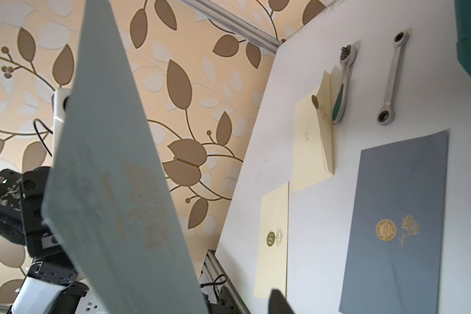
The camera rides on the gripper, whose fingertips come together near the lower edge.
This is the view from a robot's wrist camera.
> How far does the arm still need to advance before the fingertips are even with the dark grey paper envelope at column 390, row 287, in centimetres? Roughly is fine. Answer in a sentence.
The gripper's remaining advance to be level with the dark grey paper envelope at column 390, row 287 is 13 cm.
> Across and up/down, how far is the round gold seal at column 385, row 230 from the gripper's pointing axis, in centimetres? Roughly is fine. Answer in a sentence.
The alignment correction needed for the round gold seal at column 385, row 230 in the gripper's frame is 21 cm to the right and 11 cm down.
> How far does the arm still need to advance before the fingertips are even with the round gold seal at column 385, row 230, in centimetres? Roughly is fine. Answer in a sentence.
The gripper's remaining advance to be level with the round gold seal at column 385, row 230 is 17 cm.
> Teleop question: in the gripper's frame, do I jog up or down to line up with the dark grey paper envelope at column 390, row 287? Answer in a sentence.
For pointing at the dark grey paper envelope at column 390, row 287, the required vertical shift in gripper coordinates is down.
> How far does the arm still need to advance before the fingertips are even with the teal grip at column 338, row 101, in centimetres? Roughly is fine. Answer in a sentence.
The gripper's remaining advance to be level with the teal grip at column 338, row 101 is 38 cm.
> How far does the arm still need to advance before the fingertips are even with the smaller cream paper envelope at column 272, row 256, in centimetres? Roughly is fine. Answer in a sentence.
The gripper's remaining advance to be level with the smaller cream paper envelope at column 272, row 256 is 31 cm.
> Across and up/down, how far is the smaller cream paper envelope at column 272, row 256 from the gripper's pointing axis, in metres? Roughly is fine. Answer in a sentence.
The sideways and vertical offset from the gripper's axis to the smaller cream paper envelope at column 272, row 256 is 0.11 m to the right and 0.28 m down.
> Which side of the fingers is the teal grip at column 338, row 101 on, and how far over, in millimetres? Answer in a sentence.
The left/right displacement of the teal grip at column 338, row 101 relative to the tool tip is 215 mm to the right.
